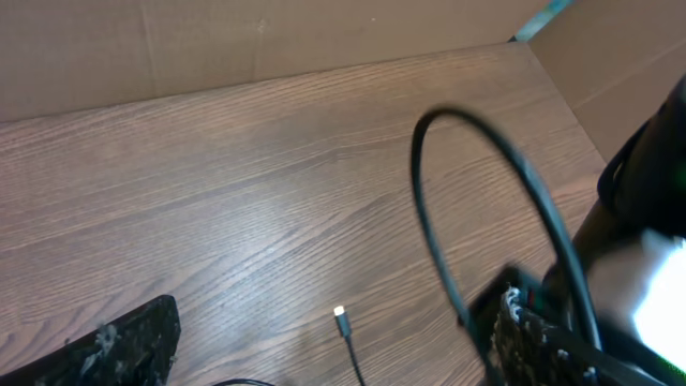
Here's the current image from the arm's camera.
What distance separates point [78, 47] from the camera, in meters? 0.39 m.
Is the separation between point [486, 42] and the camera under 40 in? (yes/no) Yes.
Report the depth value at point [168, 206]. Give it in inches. 18 in.
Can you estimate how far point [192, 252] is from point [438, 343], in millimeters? 377 mm.
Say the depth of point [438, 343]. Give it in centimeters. 52 cm.
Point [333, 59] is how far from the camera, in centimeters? 62 cm.
